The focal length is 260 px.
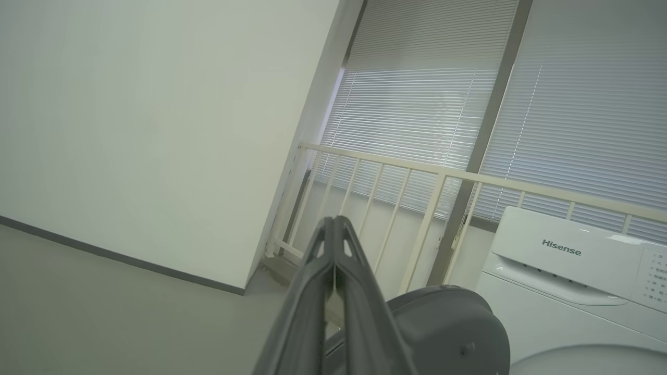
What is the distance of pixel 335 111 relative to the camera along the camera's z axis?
2.274m

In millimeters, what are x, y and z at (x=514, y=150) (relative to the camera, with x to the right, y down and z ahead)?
(1063, -311, 1494)

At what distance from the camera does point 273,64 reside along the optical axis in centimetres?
141.8

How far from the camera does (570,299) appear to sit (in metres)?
0.406

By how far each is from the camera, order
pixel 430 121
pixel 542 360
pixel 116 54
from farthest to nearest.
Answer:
pixel 430 121, pixel 116 54, pixel 542 360

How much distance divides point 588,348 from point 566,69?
1.762 metres

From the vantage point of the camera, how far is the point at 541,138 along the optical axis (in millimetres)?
1435

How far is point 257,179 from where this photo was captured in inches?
57.85

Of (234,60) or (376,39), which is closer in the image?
(234,60)

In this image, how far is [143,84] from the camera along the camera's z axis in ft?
4.140

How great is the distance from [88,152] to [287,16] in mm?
1298

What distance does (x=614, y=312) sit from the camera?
1.230 feet

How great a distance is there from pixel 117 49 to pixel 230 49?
55.1 cm

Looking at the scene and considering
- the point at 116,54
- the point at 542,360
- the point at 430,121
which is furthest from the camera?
the point at 430,121

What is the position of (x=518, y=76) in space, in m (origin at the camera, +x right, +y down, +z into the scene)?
(1.161, -0.802, 1.574)

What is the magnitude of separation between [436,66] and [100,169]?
224.5 centimetres

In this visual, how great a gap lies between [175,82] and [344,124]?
1284 millimetres

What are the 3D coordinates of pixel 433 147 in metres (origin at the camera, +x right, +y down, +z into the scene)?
(0.679, -0.377, 1.756)

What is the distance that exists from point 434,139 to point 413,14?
3.930ft

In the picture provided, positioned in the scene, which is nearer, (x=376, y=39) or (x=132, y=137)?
(x=132, y=137)

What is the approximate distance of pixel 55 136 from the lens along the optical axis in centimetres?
118.6

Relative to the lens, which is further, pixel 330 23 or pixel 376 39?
pixel 376 39

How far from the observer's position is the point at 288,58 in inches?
56.64
